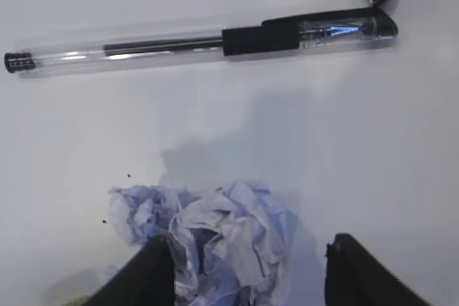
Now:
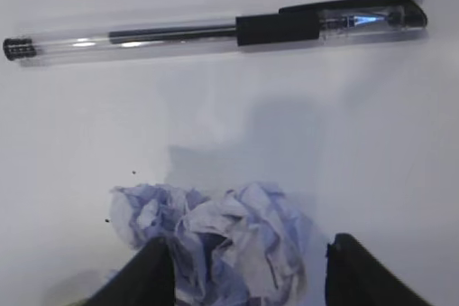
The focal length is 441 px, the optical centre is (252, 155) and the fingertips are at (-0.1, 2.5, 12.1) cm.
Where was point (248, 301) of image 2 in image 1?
[239, 291]
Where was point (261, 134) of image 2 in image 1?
[247, 136]
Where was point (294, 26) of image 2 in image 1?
[276, 37]
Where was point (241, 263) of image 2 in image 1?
[230, 254]
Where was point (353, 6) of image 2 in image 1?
[329, 18]
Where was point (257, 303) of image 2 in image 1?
[247, 294]
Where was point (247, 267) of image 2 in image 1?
[236, 258]
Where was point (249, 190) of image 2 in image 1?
[236, 187]
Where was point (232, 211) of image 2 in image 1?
[221, 206]
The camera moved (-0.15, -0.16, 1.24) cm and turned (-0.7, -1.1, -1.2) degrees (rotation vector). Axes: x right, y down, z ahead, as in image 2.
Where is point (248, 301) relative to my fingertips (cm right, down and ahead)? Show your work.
Match in image 1: (239, 291)
Lens distortion: small
Corrected for the turn = (239, 291) rotated by (0.7, 1.1, 1.2) degrees = (245, 285)
Shift in y = 285 - 301 = -16 px
Pixels from centre = 285 - 155 = 130 px
Depth = (focal length · move down - pixels from centre · move ahead) / shift = (441 · (-0.16) - 130 · 1.24) / (-16) = (-70.56 - 161.2) / (-16) = -231.76 / (-16) = 14.5 cm
Right of the camera = (x - centre x) · depth / focal length = (248 - 252) · 14.5 / 441 = -0.1 cm
Down from the camera = (y - centre y) · depth / focal length = (301 - 155) · 14.5 / 441 = 4.8 cm
Offset = (right, down, depth) - fingertips = (-0.1, 4.8, 14.5) - (-0.1, 2.5, 12.1) = (0.0, 2.3, 2.4) cm
Between the fingers? no
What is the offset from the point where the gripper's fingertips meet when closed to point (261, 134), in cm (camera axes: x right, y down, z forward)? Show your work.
Match in image 1: (247, 136)
Lens distortion: small
Corrected for the turn = (247, 136) rotated by (0.7, 1.1, 1.2) degrees = (256, 131)
Shift in x = 256 - 261 = -5 px, too small to triangulate
Estimated depth ≈ 17.1 cm
Right of the camera = (x - centre x) · depth / focal length = (261 - 252) · 17.1 / 441 = 0.3 cm
Down from the camera = (y - centre y) · depth / focal length = (134 - 155) · 17.1 / 441 = -0.8 cm
Offset = (right, down, depth) - fingertips = (0.3, -0.8, 17.1) - (-0.1, 2.5, 12.1) = (0.4, -3.3, 5.0) cm
Between the fingers? no
